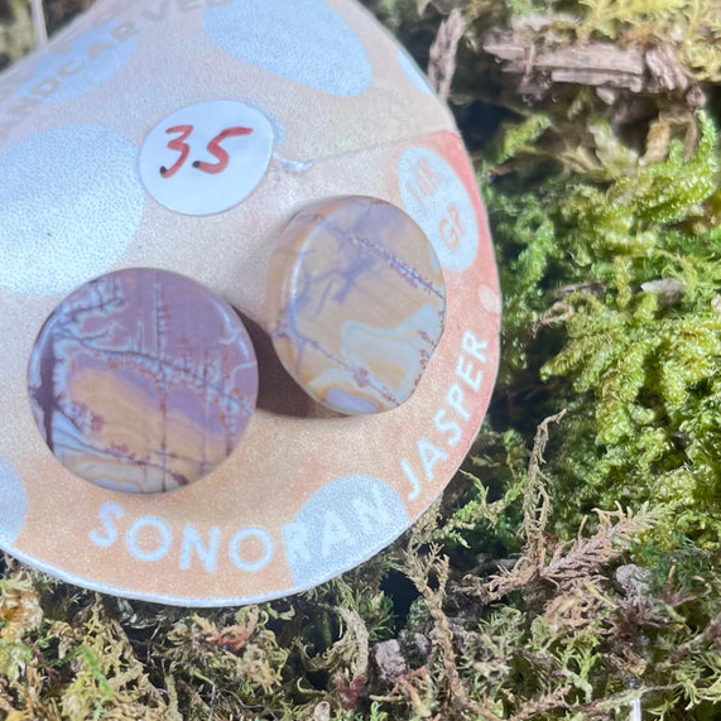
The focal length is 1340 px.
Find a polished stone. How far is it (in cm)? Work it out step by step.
Pixel: (143, 379)
Edge pixels: (30, 400), (255, 361)
Apparent size = √((255 - 30)² + (400 - 361)²) = 228 px
Actual size ≈ 1.4 cm
Distance from the camera = focal length × actual size / apparent size = 1340 × 1.4 / 228 = 8.2 cm
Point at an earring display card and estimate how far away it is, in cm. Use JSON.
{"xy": [187, 201], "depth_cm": 8.5}
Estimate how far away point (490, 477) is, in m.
0.105
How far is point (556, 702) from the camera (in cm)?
9.3
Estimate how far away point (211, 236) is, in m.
0.085
